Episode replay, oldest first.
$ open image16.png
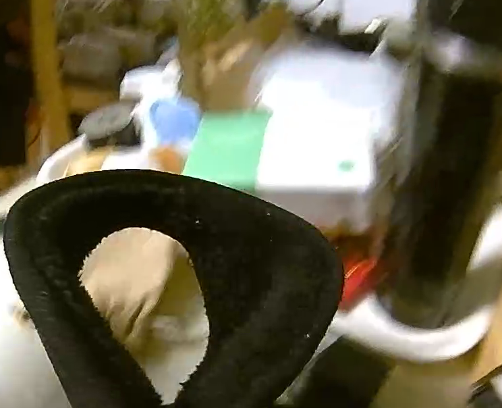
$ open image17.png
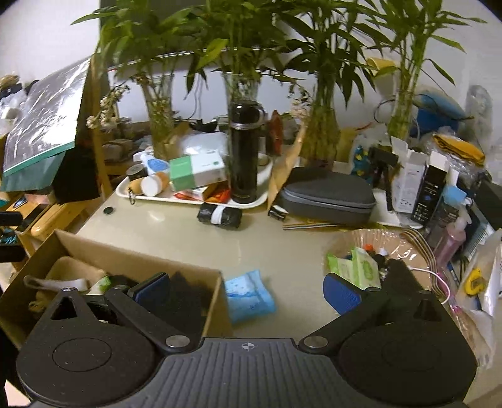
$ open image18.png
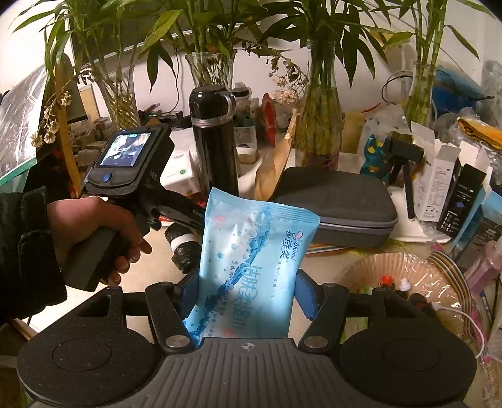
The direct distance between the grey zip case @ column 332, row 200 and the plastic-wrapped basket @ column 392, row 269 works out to 14.8cm.
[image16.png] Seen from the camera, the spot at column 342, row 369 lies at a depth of 27.6cm.
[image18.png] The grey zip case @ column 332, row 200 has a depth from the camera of 34.7cm.
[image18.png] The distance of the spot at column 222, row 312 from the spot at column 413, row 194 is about 45.0cm.
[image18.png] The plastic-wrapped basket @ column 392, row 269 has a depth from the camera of 31.0cm.
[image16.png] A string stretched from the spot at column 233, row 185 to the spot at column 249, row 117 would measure 8.0cm.
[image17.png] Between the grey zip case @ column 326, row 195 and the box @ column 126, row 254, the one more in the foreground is the box.
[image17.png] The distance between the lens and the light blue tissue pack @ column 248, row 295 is 34.7cm.
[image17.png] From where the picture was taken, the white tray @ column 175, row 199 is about 57.9cm away.
